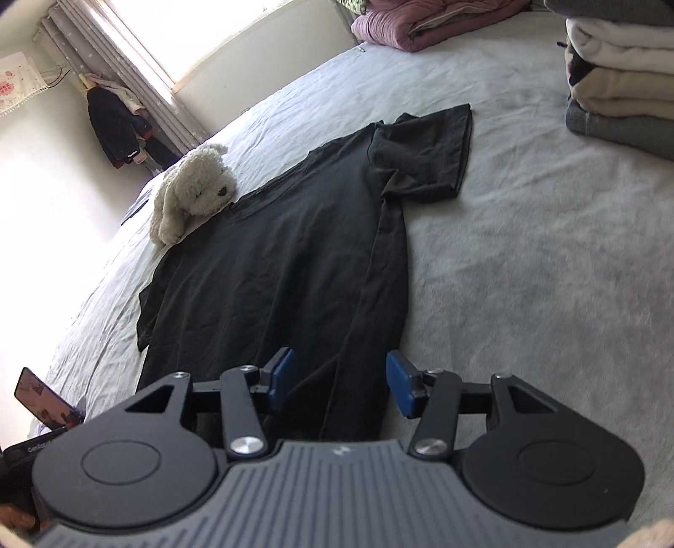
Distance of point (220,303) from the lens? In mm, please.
Somewhere near 331 mm.

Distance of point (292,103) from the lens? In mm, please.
Somewhere near 845 mm.

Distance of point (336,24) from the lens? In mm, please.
Somewhere near 1697 mm.

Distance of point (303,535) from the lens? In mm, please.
Somewhere near 35 mm.

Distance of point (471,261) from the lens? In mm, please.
Somewhere near 200 mm.

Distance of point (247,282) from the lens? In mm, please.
Somewhere near 326 mm.

